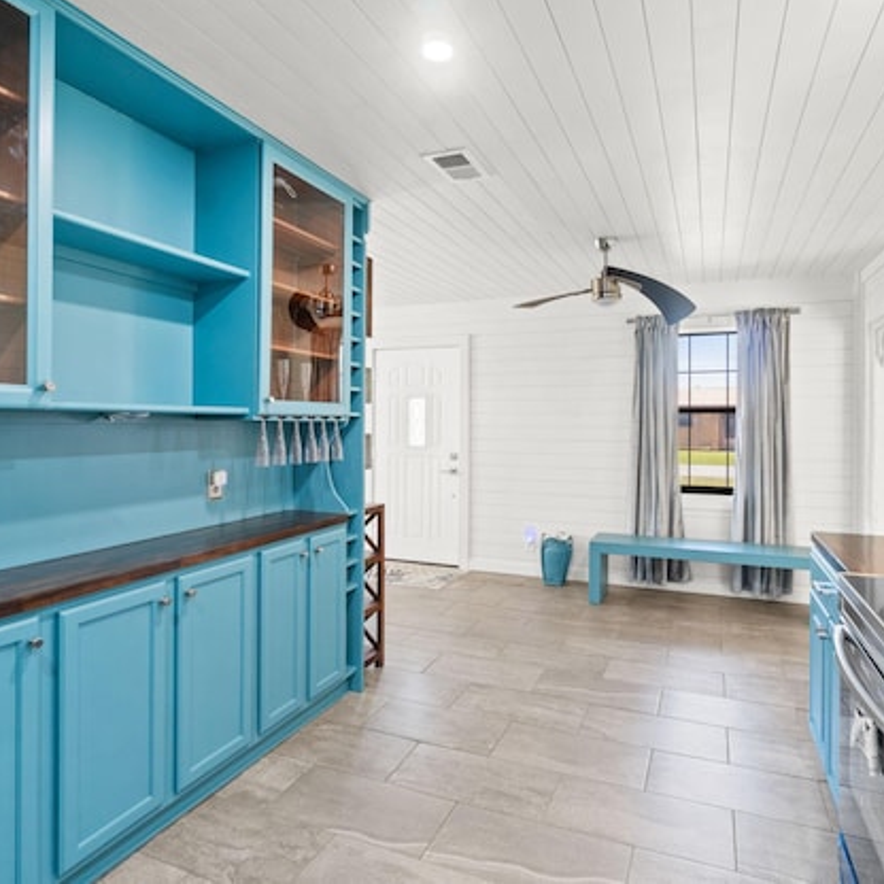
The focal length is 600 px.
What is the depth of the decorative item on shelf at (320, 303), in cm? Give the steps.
Opposite edges: (324, 263), (323, 332)
Physical size ≈ 34.6 cm
Size in the image = √((324 − 323)² + (332 − 263)²) = 69 px
Distance from the camera = focal length × physical size ÷ size in the image = 600 × 34.6 ÷ 69 = 300.9 cm
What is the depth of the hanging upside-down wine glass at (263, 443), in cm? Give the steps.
Opposite edges: (263, 418), (263, 467)
Physical size ≈ 22.0 cm
Size in the image = 467 − 418 = 49 px
Distance from the camera = focal length × physical size ÷ size in the image = 600 × 22.0 ÷ 49 = 269.4 cm
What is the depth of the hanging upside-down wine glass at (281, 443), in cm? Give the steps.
Opposite edges: (278, 420), (281, 466)
Physical size ≈ 21.4 cm
Size in the image = √((281 − 278)² + (466 − 420)²) = 46 px
Distance from the camera = focal length × physical size ÷ size in the image = 600 × 21.4 ÷ 46 = 279.1 cm
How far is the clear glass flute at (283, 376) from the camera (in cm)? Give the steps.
Opposite edges: (282, 357), (281, 400)
Physical size ≈ 19.3 cm
Size in the image = √((282 − 281)² + (400 − 357)²) = 43 px
Distance from the camera = focal length × physical size ÷ size in the image = 600 × 19.3 ÷ 43 = 269.3 cm
